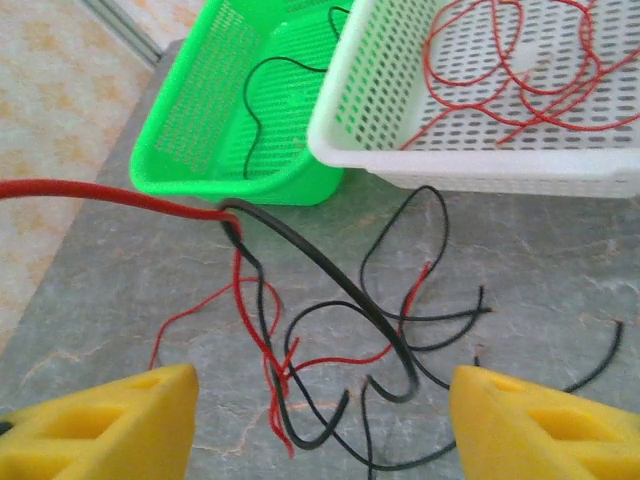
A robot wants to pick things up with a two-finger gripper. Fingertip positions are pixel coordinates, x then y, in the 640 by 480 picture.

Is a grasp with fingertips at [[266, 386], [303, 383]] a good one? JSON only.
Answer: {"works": true}

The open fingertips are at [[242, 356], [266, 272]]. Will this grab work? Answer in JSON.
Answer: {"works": false, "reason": "blocked"}

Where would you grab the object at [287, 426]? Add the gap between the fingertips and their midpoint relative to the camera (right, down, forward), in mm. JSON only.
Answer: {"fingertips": [[257, 363], [303, 337]], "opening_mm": 52, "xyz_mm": [-40, 103, 353]}

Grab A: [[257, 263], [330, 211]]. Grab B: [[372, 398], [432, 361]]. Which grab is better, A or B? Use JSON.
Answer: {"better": "A", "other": "slips"}

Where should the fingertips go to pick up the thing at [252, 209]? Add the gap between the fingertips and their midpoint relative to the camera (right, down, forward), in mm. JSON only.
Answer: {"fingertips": [[266, 263], [326, 219]], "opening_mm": 48, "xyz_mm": [-17, 3, 244]}

